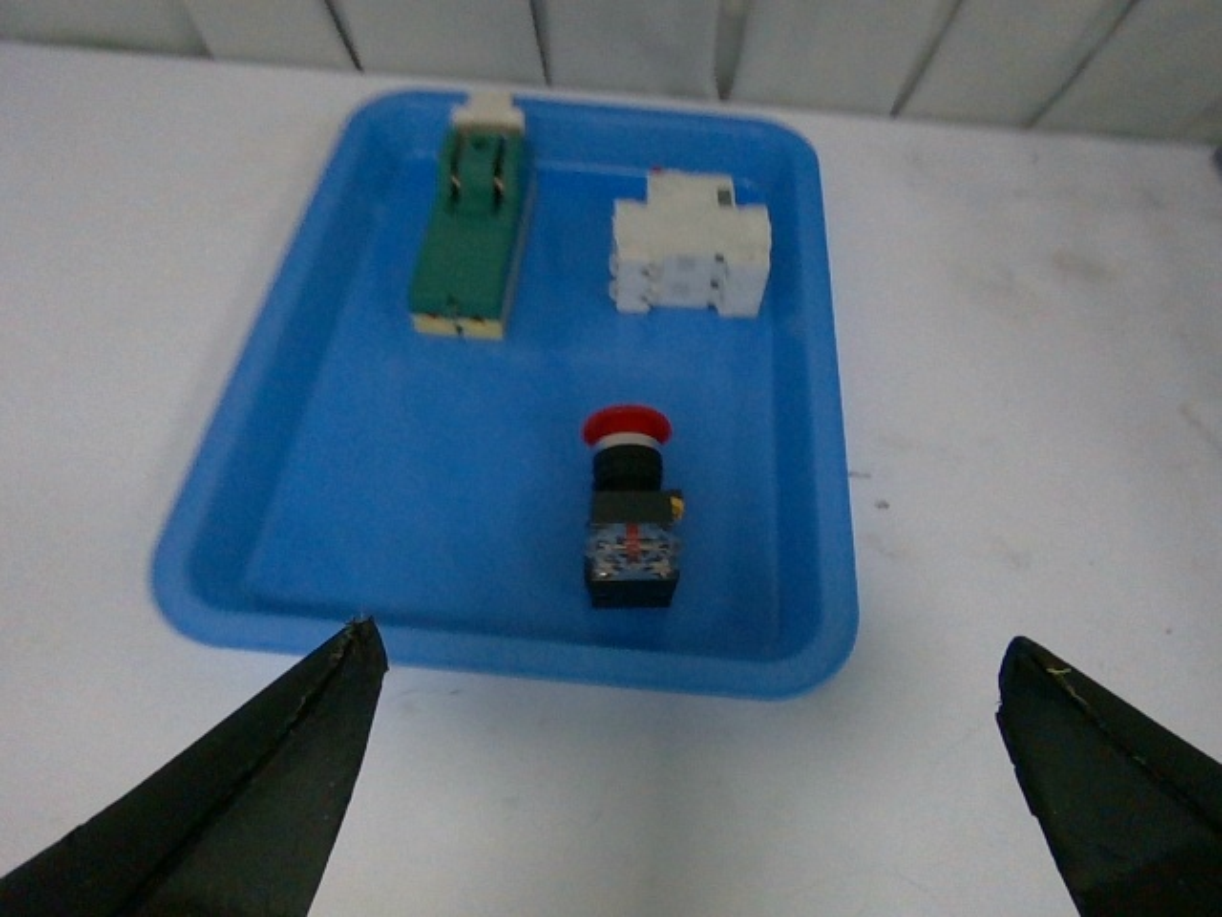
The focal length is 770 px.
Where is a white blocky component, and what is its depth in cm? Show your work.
Pixel: (690, 245)
Endpoints: (614, 239), (771, 248)
Size in pixels = sqrt((771 - 614)**2 + (248 - 239)**2) = 157 px
Actual size ~ 7.7 cm
Distance from the camera = focal length * actual size / size in pixels = 770 * 7.7 / 157 = 37.8 cm
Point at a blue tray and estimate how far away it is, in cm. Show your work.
Pixel: (363, 478)
Endpoints: (240, 356), (841, 415)
Size in pixels = sqrt((841 - 240)**2 + (415 - 356)**2) = 604 px
Actual size ~ 26.0 cm
Distance from the camera = focal length * actual size / size in pixels = 770 * 26.0 / 604 = 33.1 cm
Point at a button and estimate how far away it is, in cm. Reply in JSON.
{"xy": [631, 507], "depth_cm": 29.8}
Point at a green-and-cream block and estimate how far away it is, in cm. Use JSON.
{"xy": [466, 220], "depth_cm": 38.8}
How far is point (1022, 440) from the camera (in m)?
0.365
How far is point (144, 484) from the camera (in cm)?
33.5
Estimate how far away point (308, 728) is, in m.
0.080
